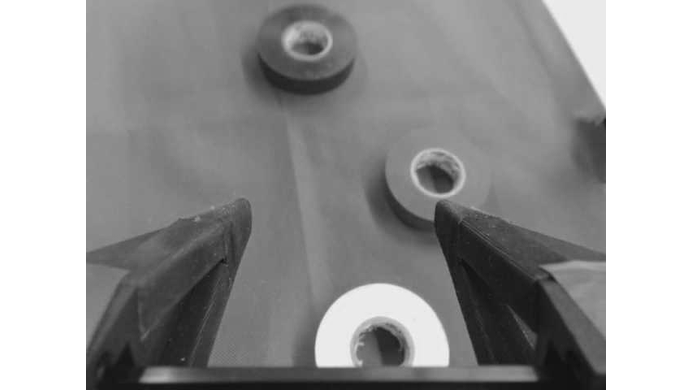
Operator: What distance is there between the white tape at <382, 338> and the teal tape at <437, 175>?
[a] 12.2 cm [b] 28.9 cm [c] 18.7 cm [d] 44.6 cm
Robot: [a] 12.2 cm
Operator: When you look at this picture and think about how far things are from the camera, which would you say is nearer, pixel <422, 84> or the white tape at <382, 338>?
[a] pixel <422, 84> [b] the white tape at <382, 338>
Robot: [b] the white tape at <382, 338>
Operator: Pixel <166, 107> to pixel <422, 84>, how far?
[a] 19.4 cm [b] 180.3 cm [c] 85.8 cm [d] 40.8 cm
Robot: [a] 19.4 cm
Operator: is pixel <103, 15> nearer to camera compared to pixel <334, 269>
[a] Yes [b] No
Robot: [b] No
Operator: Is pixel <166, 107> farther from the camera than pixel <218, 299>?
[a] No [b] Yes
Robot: [b] Yes
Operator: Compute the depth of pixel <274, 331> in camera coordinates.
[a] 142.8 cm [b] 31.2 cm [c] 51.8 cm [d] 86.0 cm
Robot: [b] 31.2 cm
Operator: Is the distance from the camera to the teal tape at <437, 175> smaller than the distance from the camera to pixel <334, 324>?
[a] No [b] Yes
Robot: [a] No
